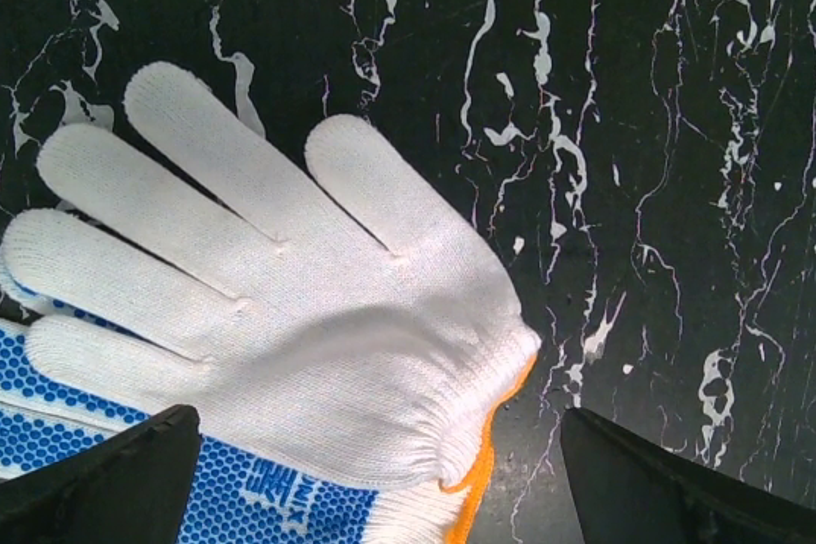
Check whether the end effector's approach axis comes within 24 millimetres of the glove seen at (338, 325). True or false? False
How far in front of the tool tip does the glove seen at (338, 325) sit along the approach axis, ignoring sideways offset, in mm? 74
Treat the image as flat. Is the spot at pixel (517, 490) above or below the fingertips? Below
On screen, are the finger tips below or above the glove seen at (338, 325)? Below
